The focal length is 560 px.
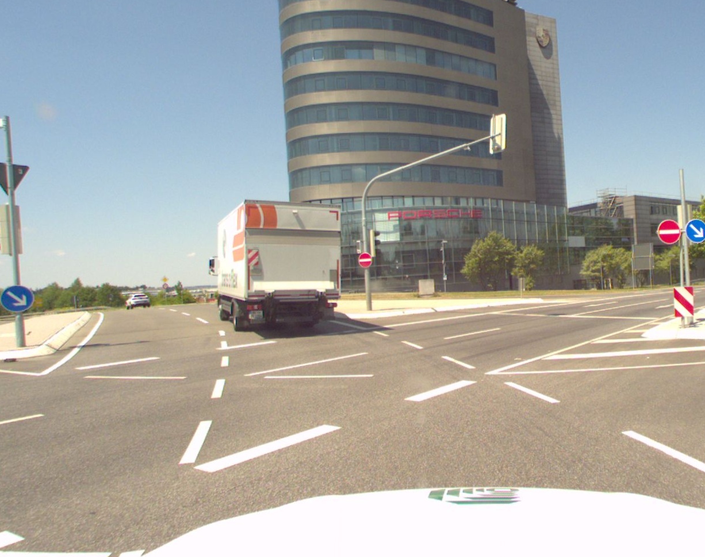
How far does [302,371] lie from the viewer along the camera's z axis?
33.0 feet

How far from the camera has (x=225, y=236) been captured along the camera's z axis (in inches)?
788

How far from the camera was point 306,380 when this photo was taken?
30.3 feet

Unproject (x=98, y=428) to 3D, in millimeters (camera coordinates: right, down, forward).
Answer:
(-2658, 1615, 6800)

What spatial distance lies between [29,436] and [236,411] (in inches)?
79.8

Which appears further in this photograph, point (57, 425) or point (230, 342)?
point (230, 342)

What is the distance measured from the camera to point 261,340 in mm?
15547

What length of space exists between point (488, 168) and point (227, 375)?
214ft

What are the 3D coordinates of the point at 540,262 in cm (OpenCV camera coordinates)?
(1914, -158, 5350)

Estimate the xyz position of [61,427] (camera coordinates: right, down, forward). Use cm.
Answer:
(-310, 163, 700)

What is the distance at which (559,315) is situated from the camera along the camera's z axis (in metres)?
20.6

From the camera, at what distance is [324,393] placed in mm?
8053

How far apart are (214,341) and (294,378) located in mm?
6859

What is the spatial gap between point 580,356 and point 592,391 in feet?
12.2

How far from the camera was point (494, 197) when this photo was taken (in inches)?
2772

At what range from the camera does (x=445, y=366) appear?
9.90 m

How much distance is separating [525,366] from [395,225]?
4628cm

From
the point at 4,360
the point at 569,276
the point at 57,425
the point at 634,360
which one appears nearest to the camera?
the point at 57,425

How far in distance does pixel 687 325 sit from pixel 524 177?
64.4 meters

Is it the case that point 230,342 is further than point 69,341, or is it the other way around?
point 69,341

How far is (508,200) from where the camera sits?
237 ft

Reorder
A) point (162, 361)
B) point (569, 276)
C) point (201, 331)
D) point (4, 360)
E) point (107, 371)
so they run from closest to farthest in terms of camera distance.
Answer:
point (107, 371) → point (162, 361) → point (4, 360) → point (201, 331) → point (569, 276)

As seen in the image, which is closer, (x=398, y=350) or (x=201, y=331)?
(x=398, y=350)
